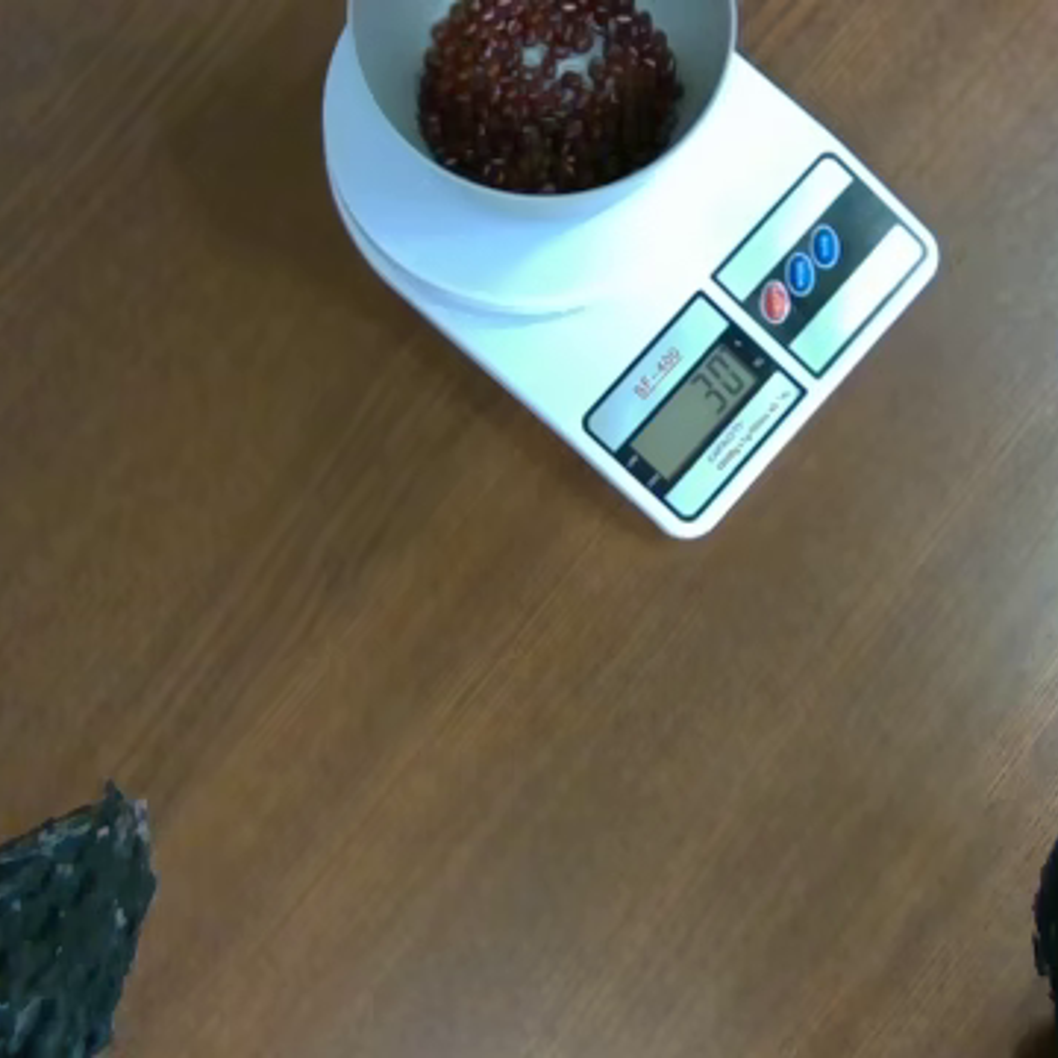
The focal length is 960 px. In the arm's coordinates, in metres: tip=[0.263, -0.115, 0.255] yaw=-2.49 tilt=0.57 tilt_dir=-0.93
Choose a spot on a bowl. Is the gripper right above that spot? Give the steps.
Bowl: at (389, 72)
Spot straight below the gripper: (602, 698)
Error right in the picture ≈ -0.073 m
Error up in the picture ≈ 0.209 m
Picture right, in the arm's axes = (cos(yaw), sin(yaw)) = (cos(-2.49), sin(-2.49)) = (-0.795, -0.606)
Picture up, in the arm's axes = (-sin(yaw), cos(yaw)) = (0.606, -0.795)
Move = error right × picture right + error up × picture up = -0.073 × (-0.795, -0.606) + 0.209 × (0.606, -0.795) = (0.185, -0.122) m
Target = tip + move = (0.263, -0.115) + (0.185, -0.122) = (0.448, -0.237) m
Length of the move = √(0.185² + (-0.122)²) = 0.222 m
Lined up (within 0.02 m)? 0.222 ≥ 0.02, so no
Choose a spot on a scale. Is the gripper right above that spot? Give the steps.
Scale: at (671, 318)
Spot straight below the gripper: (602, 698)
Error right in the picture ≈ 0.024 m
Error up in the picture ≈ 0.139 m
Picture right, in the arm's axes = (cos(yaw), sin(yaw)) = (cos(-2.49), sin(-2.49)) = (-0.795, -0.606)
Picture up, in the arm's axes = (-sin(yaw), cos(yaw)) = (0.606, -0.795)
Move = error right × picture right + error up × picture up = 0.024 × (-0.795, -0.606) + 0.139 × (0.606, -0.795) = (0.065, -0.125) m
Target = tip + move = (0.263, -0.115) + (0.065, -0.125) = (0.328, -0.240) m
Length of the move = √(0.065² + (-0.125)²) = 0.141 m
Lined up (within 0.02 m)? 0.141 ≥ 0.02, so no
